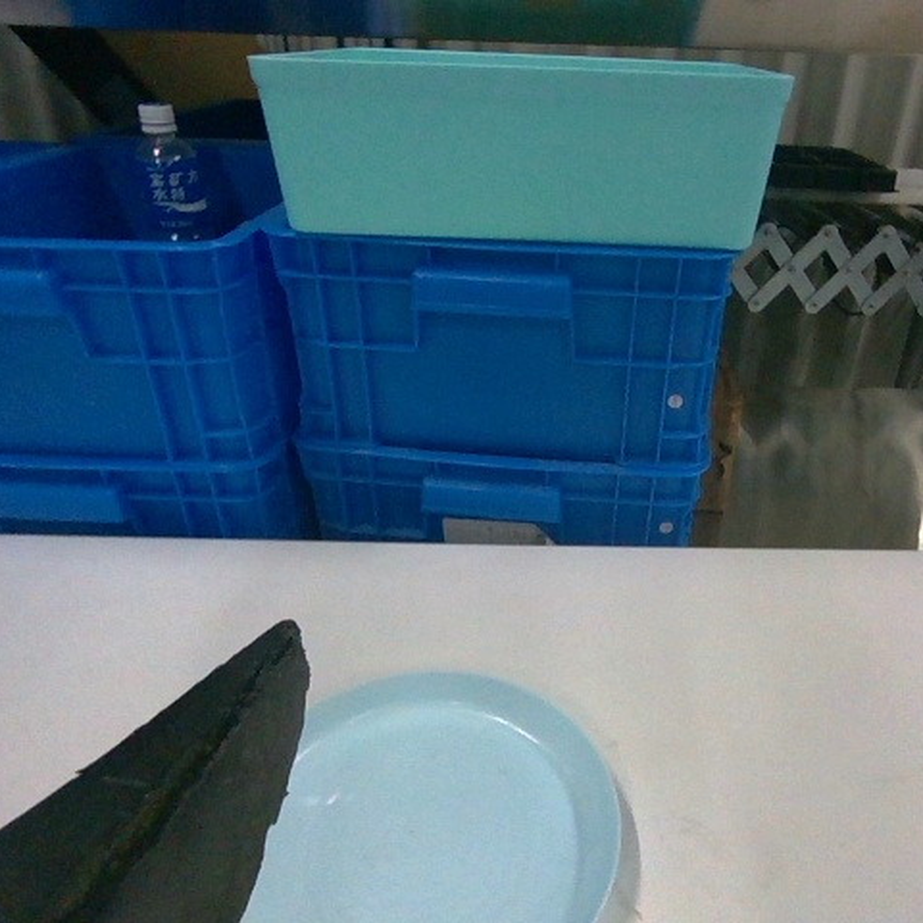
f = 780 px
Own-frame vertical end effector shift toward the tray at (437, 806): down
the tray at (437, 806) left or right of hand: left
